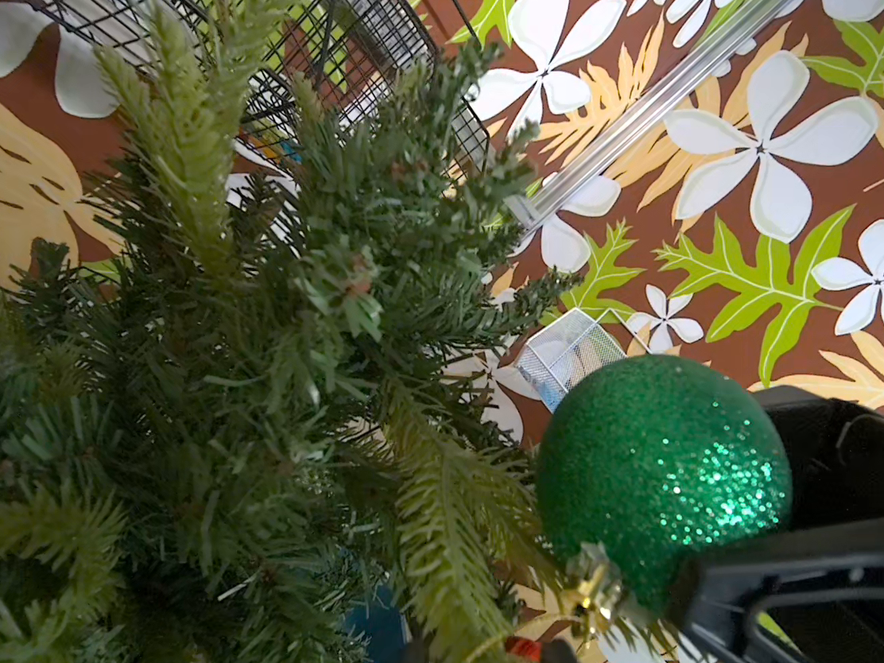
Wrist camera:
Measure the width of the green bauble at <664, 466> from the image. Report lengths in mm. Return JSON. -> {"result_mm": 53}
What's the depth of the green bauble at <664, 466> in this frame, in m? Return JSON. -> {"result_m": 0.106}
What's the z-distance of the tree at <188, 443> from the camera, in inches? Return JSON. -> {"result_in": 5.7}
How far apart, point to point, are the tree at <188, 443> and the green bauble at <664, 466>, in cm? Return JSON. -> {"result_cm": 12.3}
